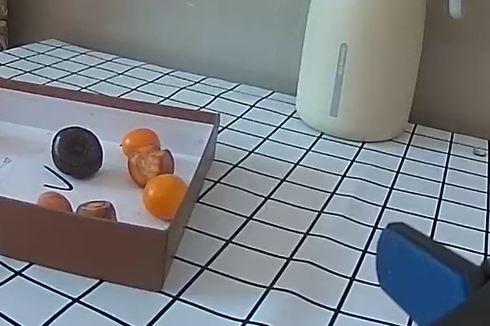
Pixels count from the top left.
Check whether the width of the dark round fruit seen at (74, 151) is under 1.8 centimeters. True or false? False
Tell me how far into the scene the dark round fruit seen at (74, 151) sits, measured from the camera. Use centimeters. 47.9 centimeters
Looking at this photo, what's the depth of the cream thermos jug in centimeters? 58.2 centimeters
